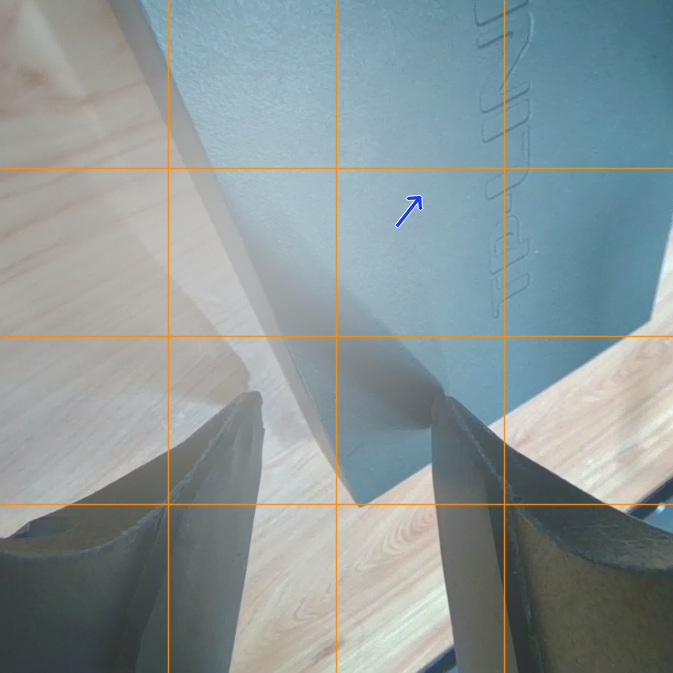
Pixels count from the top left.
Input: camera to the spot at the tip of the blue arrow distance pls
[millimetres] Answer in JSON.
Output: {"estimate_mm": 108}
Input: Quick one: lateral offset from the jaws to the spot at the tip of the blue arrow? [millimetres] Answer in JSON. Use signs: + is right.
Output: {"right_mm": 13}
